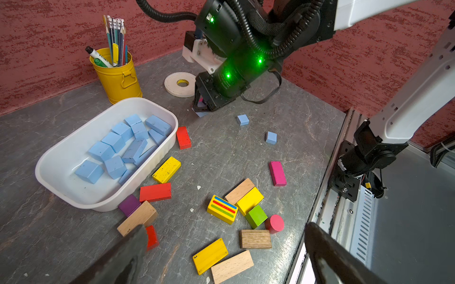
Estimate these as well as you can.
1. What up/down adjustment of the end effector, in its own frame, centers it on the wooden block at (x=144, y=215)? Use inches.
6.2 inches down
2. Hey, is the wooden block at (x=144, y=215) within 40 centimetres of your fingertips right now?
yes
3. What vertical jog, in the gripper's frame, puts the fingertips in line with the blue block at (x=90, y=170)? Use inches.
4.2 inches down
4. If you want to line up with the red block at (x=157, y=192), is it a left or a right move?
left
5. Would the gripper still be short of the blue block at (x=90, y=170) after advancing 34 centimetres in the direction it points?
no
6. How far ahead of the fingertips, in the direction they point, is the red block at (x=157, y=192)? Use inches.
7.4 inches
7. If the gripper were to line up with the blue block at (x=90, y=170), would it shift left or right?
left
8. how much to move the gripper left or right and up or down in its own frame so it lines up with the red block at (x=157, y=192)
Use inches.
5.6 inches left, 6.0 inches down
